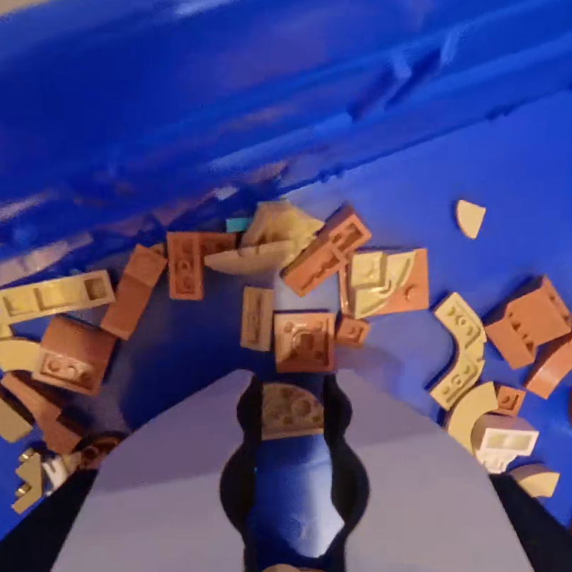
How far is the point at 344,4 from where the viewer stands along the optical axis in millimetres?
63

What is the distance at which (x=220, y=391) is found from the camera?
0.114 metres

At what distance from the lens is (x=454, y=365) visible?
0.159 meters

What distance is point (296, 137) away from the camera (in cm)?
10.5

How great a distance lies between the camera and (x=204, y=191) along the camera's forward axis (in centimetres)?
11.7

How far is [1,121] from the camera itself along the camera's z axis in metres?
0.061

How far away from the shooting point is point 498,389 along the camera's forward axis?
0.161 metres

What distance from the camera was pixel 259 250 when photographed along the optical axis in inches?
5.52

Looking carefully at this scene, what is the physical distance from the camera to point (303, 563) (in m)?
0.161
